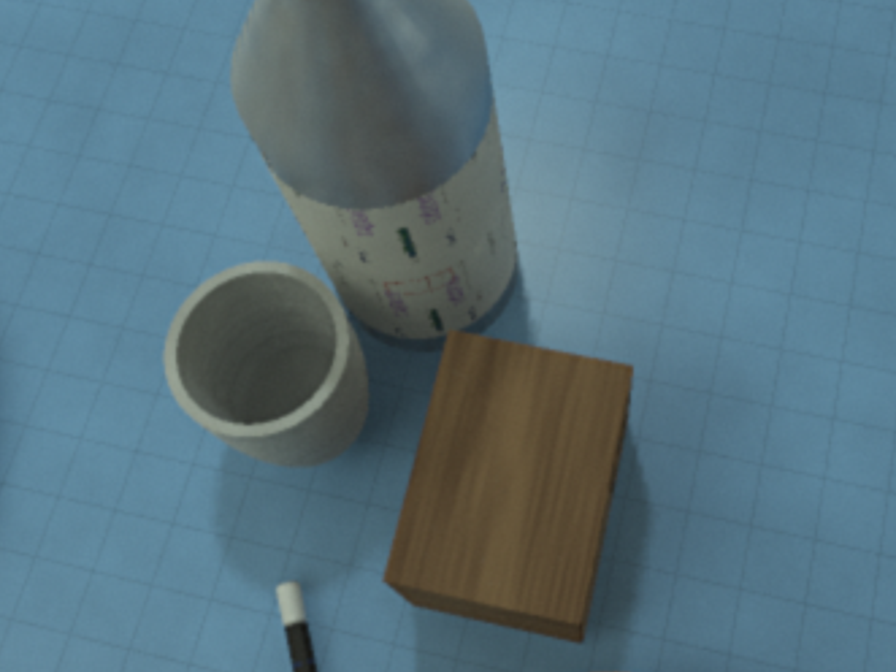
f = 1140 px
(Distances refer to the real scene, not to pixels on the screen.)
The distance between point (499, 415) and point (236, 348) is 10.8 centimetres.
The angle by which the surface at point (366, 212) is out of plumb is 0 deg.
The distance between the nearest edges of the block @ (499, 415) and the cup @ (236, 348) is 2.8 centimetres.
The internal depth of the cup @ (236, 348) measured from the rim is 6.1 centimetres.
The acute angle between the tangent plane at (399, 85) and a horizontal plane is 61 deg.
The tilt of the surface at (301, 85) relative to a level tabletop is 61 deg.
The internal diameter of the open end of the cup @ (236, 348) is 5.1 centimetres.
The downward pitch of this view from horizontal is 69 deg.
